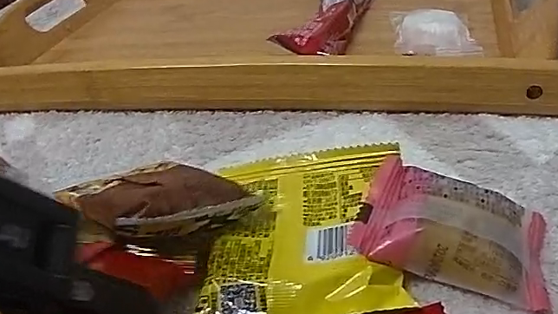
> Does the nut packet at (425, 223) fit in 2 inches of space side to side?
yes
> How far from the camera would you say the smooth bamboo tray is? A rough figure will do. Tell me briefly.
Looks like 16 inches.
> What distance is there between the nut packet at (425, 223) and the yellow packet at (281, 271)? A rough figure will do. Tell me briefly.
Roughly 2 inches.
